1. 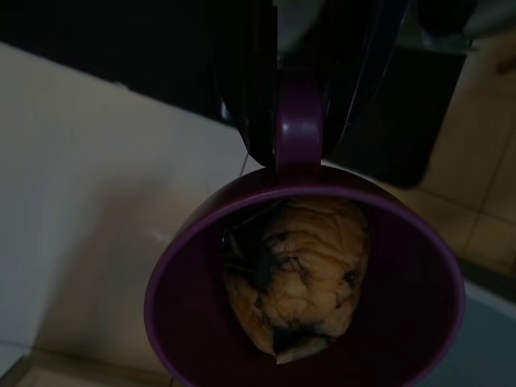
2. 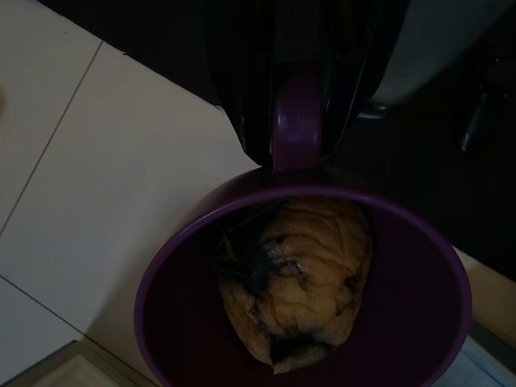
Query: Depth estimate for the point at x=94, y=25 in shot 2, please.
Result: 645 mm.
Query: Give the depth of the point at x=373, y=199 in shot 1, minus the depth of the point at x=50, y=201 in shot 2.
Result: -567 mm.
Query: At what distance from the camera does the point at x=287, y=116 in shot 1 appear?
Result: 77 mm.
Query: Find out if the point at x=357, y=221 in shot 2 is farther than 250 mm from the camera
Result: No.
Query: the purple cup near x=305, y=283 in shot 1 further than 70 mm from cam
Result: Yes.
